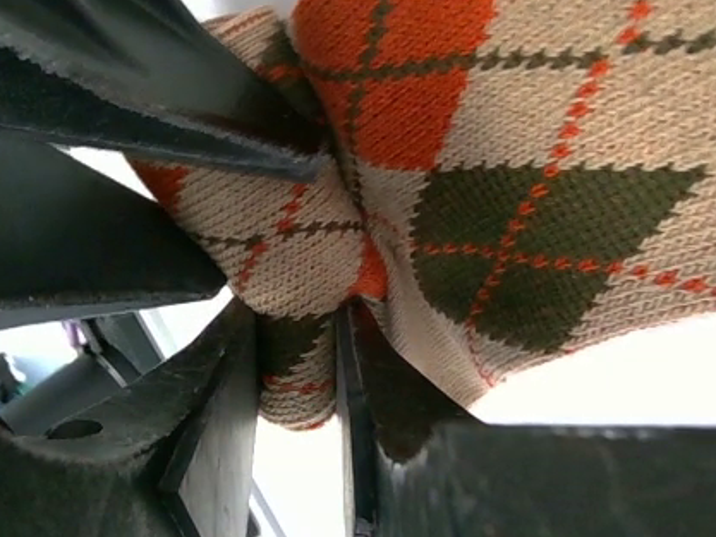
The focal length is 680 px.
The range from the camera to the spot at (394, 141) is 0.11 metres.
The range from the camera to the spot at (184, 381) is 0.09 metres.
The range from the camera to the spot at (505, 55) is 0.09 metres.
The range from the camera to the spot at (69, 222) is 0.11 metres.
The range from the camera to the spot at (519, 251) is 0.10 metres.
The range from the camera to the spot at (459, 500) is 0.03 metres.
